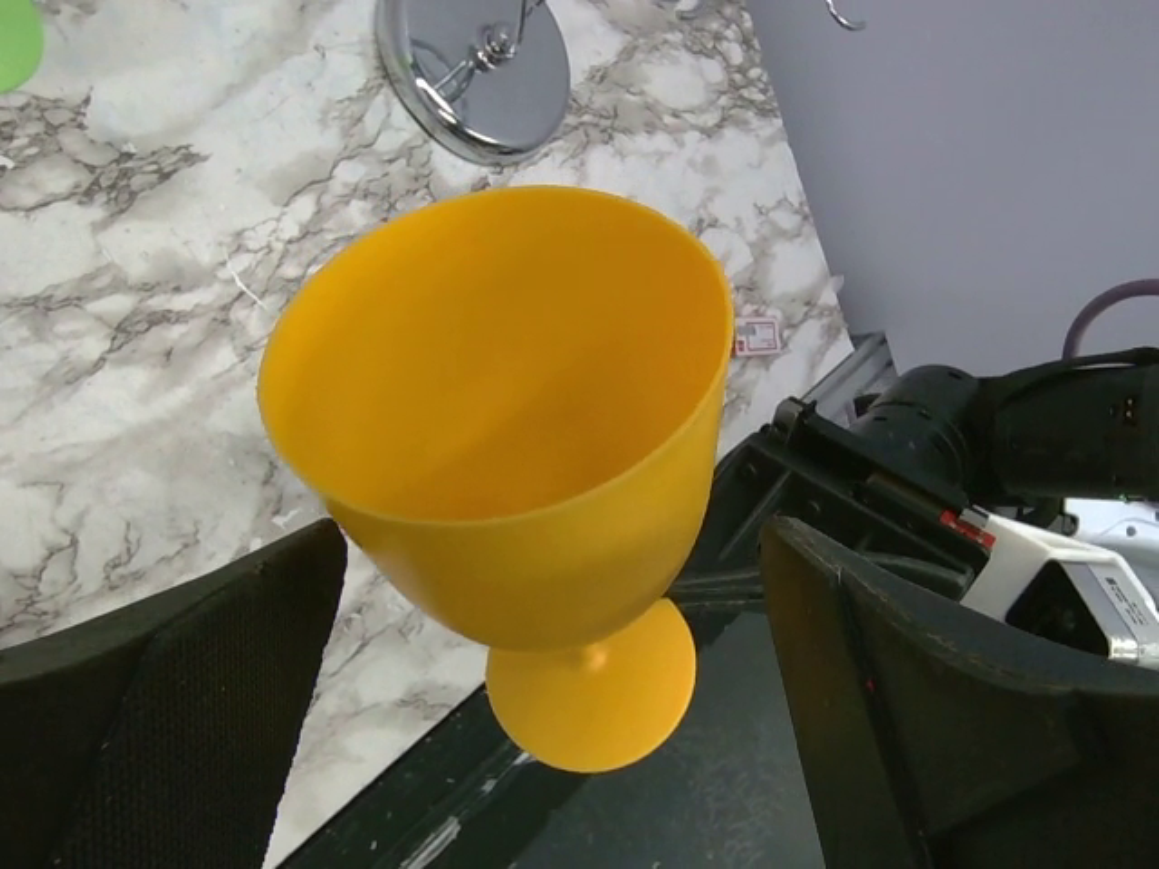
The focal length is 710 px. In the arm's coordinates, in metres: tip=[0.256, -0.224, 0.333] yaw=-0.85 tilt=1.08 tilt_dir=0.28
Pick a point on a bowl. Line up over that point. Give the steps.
Bowl: pixel (498, 417)
Going straight down, the gripper lands at: (551, 532)
Offset right in the picture ≈ 0.009 m (measured in the arm's xy plane; from this camera angle, the point appears left of the landing spot)
Offset up in the picture ≈ 0.027 m
Picture right, in the arm's axes = (cos(yaw), sin(yaw)) = (cos(-0.85), sin(-0.85)) = (0.660, -0.751)
Picture up, in the arm's axes = (-sin(yaw), cos(yaw)) = (0.751, 0.660)
Move = offset right × picture right + offset up × picture up = 0.009 × (0.660, -0.751) + 0.027 × (0.751, 0.660) = (0.026, 0.011) m
New position = tip + move = (0.256, -0.224) + (0.026, 0.011) = (0.282, -0.213) m
Length of the move = √(0.026² + 0.011²) = 0.028 m
Lined up to begin with (within 0.02 m)? 0.028 ≥ 0.02, so no
